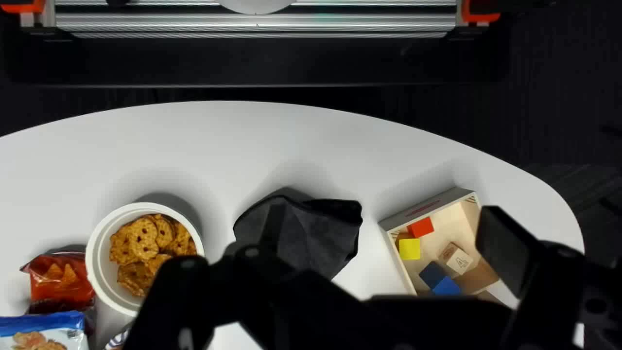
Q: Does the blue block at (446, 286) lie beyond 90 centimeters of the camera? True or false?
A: False
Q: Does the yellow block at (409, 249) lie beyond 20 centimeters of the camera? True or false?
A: True
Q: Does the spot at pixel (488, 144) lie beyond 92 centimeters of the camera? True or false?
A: True
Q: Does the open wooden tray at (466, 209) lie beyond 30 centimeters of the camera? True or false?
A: True
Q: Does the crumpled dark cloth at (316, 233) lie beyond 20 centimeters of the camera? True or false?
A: True
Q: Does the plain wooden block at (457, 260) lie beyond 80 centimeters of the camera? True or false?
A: False
